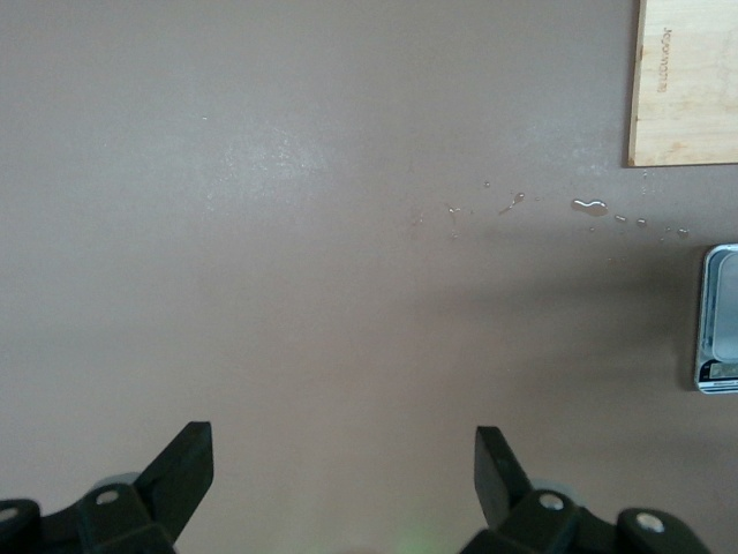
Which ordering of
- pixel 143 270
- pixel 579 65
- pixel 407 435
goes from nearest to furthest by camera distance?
pixel 579 65, pixel 143 270, pixel 407 435

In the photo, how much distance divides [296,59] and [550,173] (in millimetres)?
342

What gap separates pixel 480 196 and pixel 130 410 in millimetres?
561

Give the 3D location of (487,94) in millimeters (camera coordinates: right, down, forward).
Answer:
(140, -229, 542)

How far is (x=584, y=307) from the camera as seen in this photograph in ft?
1.963

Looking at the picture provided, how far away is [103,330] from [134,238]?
0.450ft

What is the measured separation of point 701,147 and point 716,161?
0.087ft

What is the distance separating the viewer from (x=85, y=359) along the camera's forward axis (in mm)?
610

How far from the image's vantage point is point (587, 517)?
0.104m

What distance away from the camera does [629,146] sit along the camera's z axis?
1.816ft

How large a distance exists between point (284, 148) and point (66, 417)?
0.488 meters

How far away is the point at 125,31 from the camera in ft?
1.722

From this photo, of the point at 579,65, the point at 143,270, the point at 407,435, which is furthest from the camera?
the point at 407,435

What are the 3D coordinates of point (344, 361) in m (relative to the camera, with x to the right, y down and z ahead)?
(-0.039, 0.109, 0.612)

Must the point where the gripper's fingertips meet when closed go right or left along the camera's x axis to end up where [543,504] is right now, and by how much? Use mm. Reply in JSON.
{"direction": "right", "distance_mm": 50}

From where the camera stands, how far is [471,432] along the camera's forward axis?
24.96 inches

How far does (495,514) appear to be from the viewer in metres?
0.128

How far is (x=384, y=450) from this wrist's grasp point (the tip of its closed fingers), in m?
0.509

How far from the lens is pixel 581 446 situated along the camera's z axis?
2.097 ft

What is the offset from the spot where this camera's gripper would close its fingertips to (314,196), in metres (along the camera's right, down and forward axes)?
(-0.064, -0.170, 0.403)

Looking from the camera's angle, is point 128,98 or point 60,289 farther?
point 60,289

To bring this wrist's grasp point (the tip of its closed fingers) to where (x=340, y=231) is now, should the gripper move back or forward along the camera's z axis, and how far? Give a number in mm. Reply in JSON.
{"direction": "forward", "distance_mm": 412}

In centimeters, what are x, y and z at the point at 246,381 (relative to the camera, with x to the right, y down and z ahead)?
(-17.5, 13.8, 61.8)

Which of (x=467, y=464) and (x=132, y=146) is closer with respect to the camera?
(x=132, y=146)

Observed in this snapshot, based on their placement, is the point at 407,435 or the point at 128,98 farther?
the point at 407,435

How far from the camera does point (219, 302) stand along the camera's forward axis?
595mm

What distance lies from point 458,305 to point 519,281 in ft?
0.283
